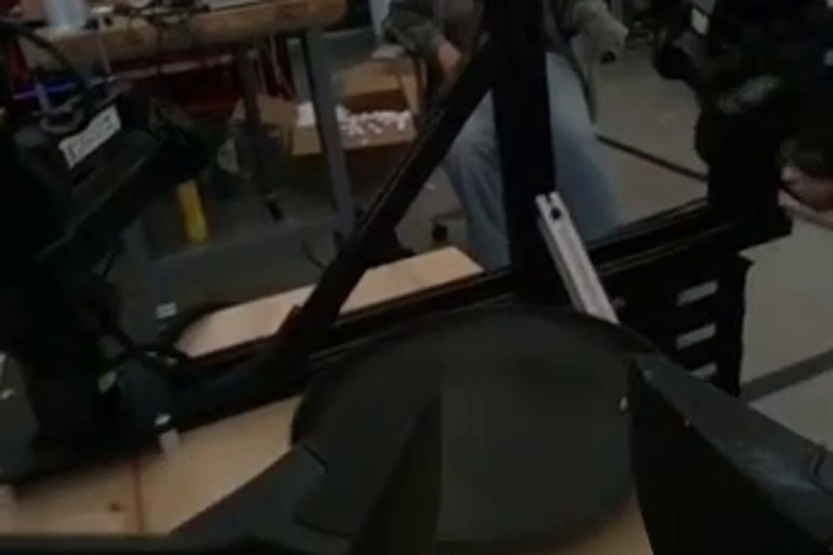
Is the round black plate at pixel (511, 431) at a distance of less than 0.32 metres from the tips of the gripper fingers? No
